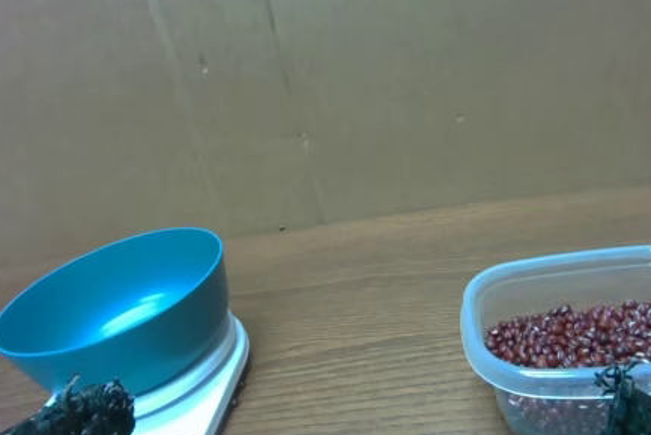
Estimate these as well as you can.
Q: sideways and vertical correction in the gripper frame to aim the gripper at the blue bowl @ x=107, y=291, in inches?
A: Left by 9.3 inches; down by 6.1 inches
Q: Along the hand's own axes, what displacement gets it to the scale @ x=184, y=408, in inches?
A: Left by 5.3 inches; down by 7.3 inches; forward by 7.4 inches
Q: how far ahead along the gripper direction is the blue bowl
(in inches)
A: 11.6 inches
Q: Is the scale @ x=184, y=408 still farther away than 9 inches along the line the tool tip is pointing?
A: No
